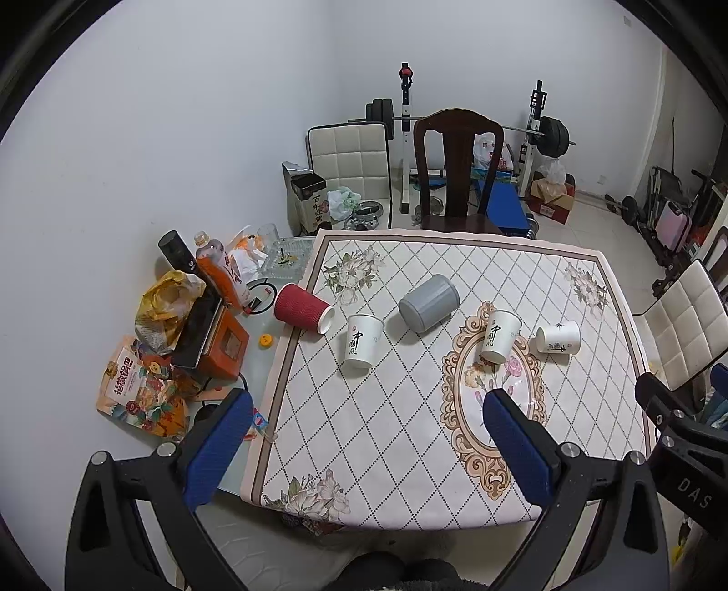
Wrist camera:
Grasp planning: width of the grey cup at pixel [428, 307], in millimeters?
About 85mm across.
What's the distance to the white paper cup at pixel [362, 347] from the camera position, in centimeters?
Around 50.9cm.
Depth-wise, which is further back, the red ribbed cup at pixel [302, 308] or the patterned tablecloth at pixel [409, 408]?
It's the red ribbed cup.
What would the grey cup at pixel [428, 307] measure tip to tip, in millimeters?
It's about 126mm long.
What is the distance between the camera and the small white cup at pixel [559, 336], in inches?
I'd say 18.5in.
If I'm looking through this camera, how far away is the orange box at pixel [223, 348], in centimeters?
The orange box at pixel [223, 348] sits about 50.9cm away.
